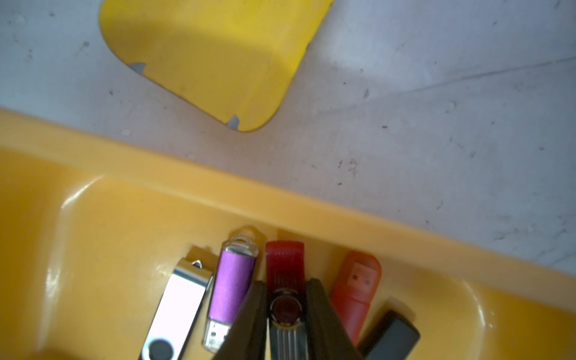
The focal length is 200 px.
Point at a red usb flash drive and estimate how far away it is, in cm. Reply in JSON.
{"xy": [284, 261], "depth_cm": 8.5}
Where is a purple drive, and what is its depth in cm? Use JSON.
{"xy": [233, 284], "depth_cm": 9.5}
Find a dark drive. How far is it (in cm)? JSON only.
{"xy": [393, 337], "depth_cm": 9.7}
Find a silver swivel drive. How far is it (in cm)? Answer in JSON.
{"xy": [180, 305], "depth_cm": 9.8}
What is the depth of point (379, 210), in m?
0.10
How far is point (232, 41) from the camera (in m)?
0.09
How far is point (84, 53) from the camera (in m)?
0.10
